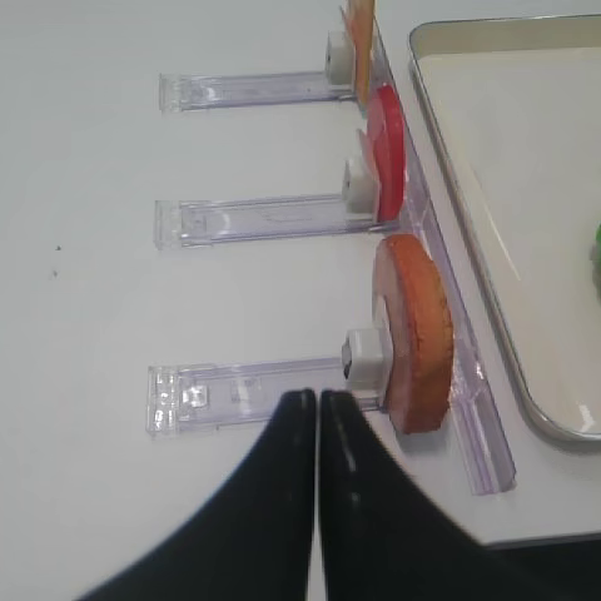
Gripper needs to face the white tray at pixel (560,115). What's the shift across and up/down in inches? right: 7.6 inches and up: 0.3 inches
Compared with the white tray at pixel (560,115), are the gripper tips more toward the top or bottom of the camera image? bottom
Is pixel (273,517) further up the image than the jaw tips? no
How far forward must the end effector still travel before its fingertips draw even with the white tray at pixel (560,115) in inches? 15.1 inches
